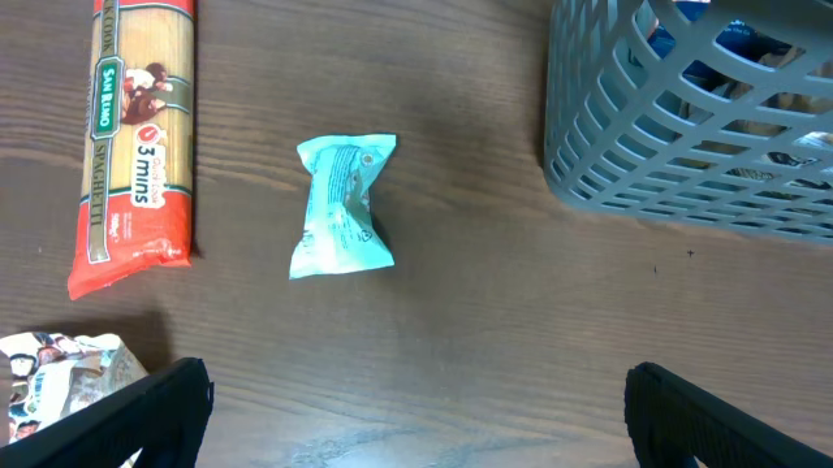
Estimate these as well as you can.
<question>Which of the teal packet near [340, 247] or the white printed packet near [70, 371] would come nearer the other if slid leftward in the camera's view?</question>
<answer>the teal packet</answer>
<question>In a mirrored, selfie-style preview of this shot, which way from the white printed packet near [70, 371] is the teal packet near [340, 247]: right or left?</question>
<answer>left</answer>
